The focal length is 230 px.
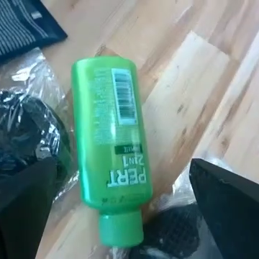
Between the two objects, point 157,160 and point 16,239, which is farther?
point 157,160

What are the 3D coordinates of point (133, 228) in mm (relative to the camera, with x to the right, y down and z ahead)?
(2, 48, 113)

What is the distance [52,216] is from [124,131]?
0.203 feet

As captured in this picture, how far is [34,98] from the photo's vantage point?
12.9 cm

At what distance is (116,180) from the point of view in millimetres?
112

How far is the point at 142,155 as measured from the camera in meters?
0.122

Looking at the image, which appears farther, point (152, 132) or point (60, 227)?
point (152, 132)

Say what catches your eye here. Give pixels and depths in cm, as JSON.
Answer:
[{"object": "bright green bottle", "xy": [111, 147], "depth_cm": 11.4}]

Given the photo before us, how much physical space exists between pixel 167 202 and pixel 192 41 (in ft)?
0.368

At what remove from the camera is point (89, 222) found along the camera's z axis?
0.128 m

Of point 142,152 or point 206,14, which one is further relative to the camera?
point 206,14

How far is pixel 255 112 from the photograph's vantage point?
0.565 ft

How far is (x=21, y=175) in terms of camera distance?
80 millimetres

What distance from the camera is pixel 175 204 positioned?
0.140m

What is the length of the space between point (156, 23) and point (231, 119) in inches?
3.31

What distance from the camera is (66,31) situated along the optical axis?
14.8 centimetres

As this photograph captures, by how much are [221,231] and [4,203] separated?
0.241 feet

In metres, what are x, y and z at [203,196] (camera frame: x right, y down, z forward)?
(0.029, 0.027, 0.097)
